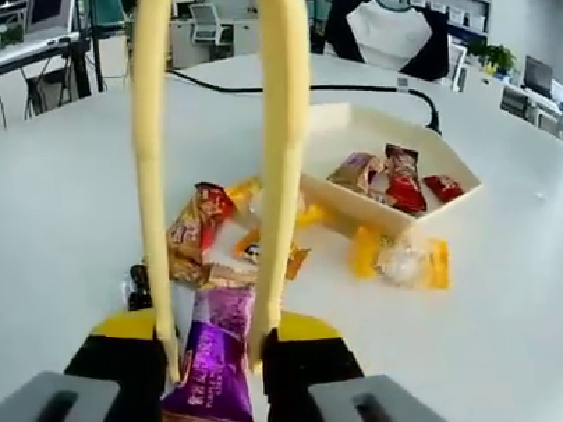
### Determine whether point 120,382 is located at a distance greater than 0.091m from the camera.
No

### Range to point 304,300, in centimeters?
15.5cm.

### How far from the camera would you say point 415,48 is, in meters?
Looks like 0.816m.

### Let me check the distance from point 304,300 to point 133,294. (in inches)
Roughly 3.6in in a straight line.

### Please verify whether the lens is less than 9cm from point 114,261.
No

